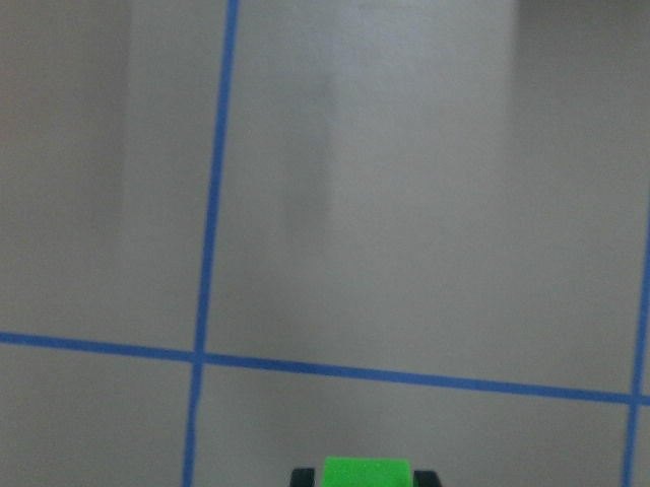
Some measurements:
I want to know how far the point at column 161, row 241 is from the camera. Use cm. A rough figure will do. 42 cm
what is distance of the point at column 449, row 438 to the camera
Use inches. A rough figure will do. 17 in
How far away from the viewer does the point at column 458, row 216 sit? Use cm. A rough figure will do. 43 cm
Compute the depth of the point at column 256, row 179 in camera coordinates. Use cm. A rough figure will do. 42 cm
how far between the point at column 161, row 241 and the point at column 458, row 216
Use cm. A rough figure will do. 27 cm
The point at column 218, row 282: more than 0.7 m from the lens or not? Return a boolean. false
